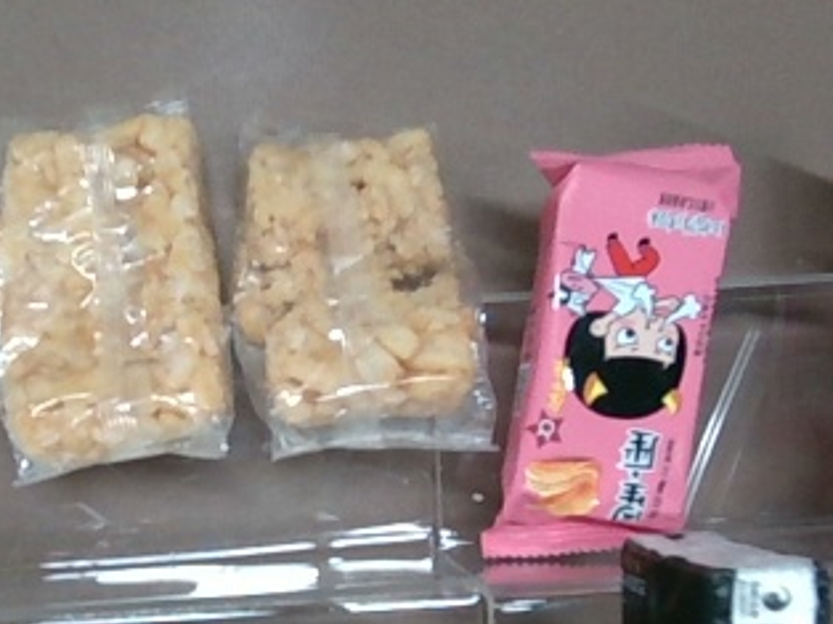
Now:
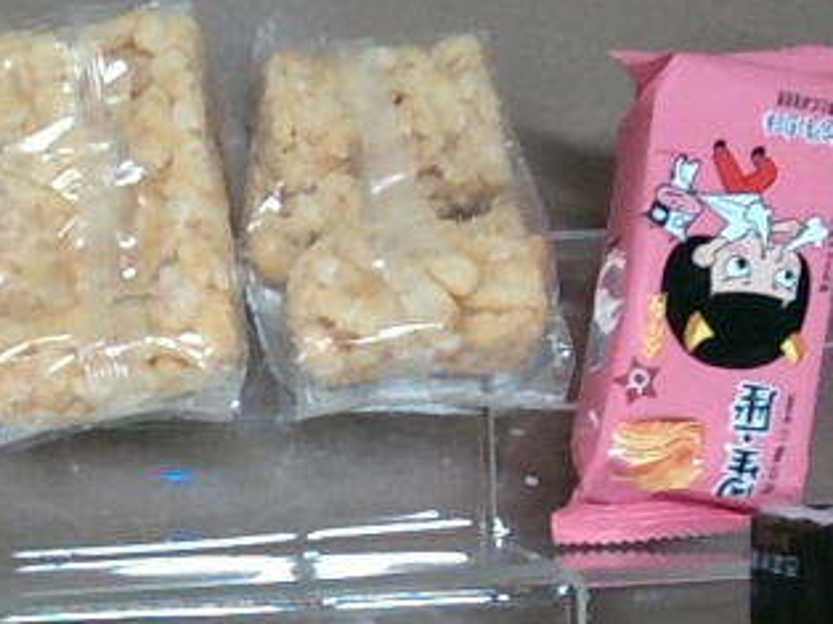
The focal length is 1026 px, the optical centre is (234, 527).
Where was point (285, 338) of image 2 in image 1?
[262, 393]
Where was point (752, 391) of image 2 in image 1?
[638, 436]
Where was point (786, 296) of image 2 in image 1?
[666, 359]
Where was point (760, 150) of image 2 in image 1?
[645, 240]
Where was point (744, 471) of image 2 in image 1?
[633, 500]
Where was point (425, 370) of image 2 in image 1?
[376, 418]
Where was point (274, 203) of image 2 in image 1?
[255, 278]
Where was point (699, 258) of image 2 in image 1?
[595, 330]
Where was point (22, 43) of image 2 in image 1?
[47, 143]
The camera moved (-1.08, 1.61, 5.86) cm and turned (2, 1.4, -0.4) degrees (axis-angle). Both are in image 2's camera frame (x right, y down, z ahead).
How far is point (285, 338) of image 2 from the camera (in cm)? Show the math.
In image 1: (262, 393)
Lens distortion: small
Corrected for the turn = (262, 393) rotated by (-2, -1.4, 0.4) degrees = (238, 429)
Disparity in y = 429 - 338 = 91 px
Pixels from centre = 429 - 527 = -98 px
Depth = (focal length × move down - pixels from centre × move ahead) / disparity = (1026 × 1.61 - (-98) × 5.86) / 91 = (1651.86 - (-574.28)) / 91 = 2226.14 / 91 = 24.5 cm
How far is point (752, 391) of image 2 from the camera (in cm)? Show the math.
In image 1: (638, 436)
Lens distortion: small
Corrected for the turn = (638, 436) rotated by (-2, -1.4, 0.4) degrees = (609, 475)
Disparity in x = 609 - 752 = -143 px
Pixels from centre = 609 - 234 = 375 px
Depth = (focal length × move right - pixels from centre × move ahead) / disparity = (1026 × (-1.08) - 375 × 5.86) / (-143) = (-1108.08 - 2197.5) / (-143) = -3305.58 / (-143) = 23.1 cm
